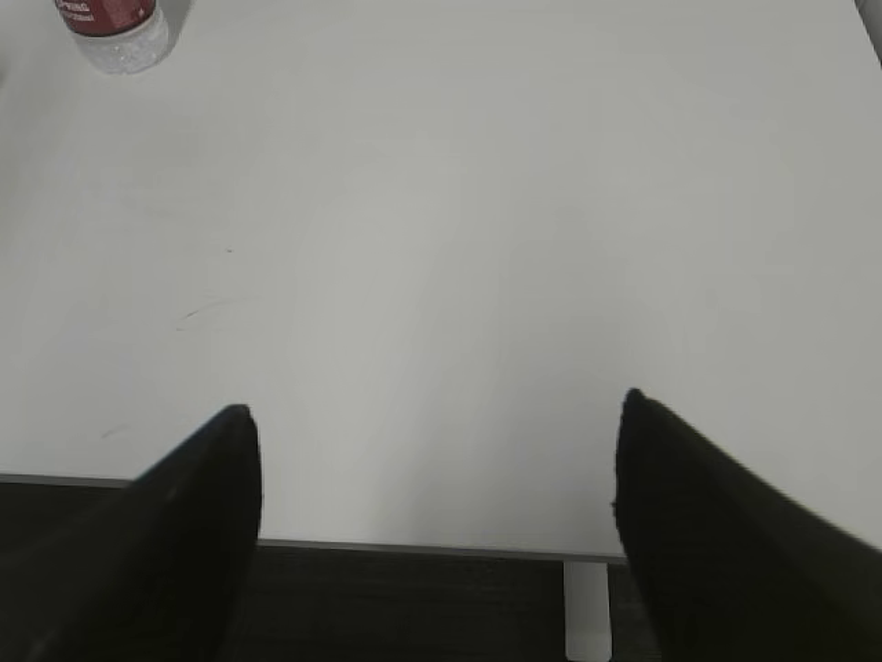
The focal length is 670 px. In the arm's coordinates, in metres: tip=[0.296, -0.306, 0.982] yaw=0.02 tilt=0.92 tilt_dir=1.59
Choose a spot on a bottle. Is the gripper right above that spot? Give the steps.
Bottle: pixel (120, 35)
Where the gripper would land: (429, 581)
Error right in the image: about -0.200 m
Error up in the image: about 0.339 m
Image right, in the arm's axes = (cos(yaw), sin(yaw)) = (cos(0.02), sin(0.02)) = (1.000, 0.020)
Image up, in the arm's axes = (-sin(yaw), cos(yaw)) = (-0.020, 1.000)
Move = error right * image right + error up * image up = -0.200 * (1.000, 0.020) + 0.339 * (-0.020, 1.000) = (-0.207, 0.335) m
Goal = tip + move = (0.296, -0.306) + (-0.207, 0.335) = (0.089, 0.029) m
Distance to move = sqrt((-0.207)^2 + 0.335^2) = 0.394 m
Lined up (within 0.02 m)? 0.394 >= 0.02, so no
